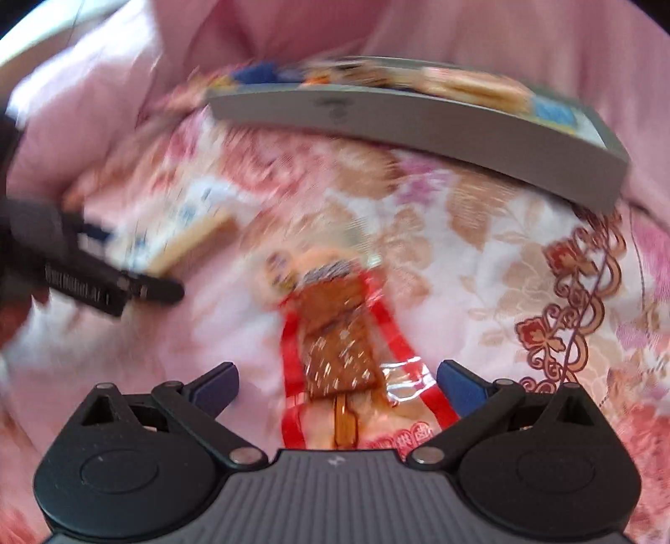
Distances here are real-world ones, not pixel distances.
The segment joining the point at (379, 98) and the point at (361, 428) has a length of 17.8 cm.
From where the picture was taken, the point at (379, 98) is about 15.6 cm away.
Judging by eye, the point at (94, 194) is 30.4 cm from the camera.
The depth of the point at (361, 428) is 13.4 cm.
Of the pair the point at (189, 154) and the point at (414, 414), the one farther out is the point at (189, 154).
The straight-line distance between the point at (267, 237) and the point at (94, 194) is 29.9 cm.
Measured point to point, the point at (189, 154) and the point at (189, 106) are 7.9 cm apart.
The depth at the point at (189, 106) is 31.3 cm.
